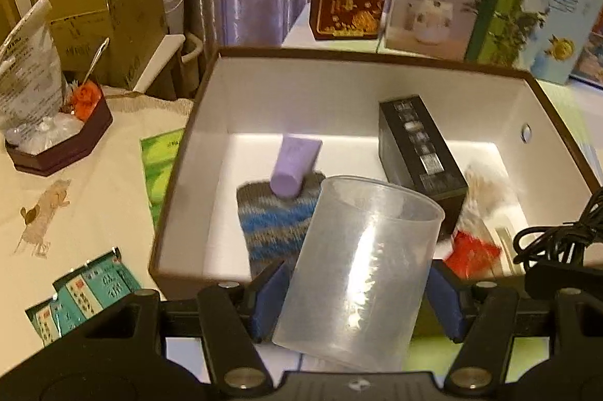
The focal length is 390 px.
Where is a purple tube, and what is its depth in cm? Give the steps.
Position in the image: (297, 152)
Opposite edges: (276, 161), (309, 171)
Span in the image = sqrt((309 - 276)**2 + (171 - 161)**2) = 34 px
Physical span ~ 3.3 cm
Depth = focal length * physical span / span in the image = 390 * 3.3 / 34 = 37.9 cm
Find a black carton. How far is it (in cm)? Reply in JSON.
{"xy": [415, 157], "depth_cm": 32.6}
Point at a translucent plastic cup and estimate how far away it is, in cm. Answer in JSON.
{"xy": [358, 283], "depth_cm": 12.7}
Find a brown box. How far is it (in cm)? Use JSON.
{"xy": [134, 21], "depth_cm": 91.3}
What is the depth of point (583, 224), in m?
0.164
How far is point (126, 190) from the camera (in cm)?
67.0
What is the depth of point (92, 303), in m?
0.473
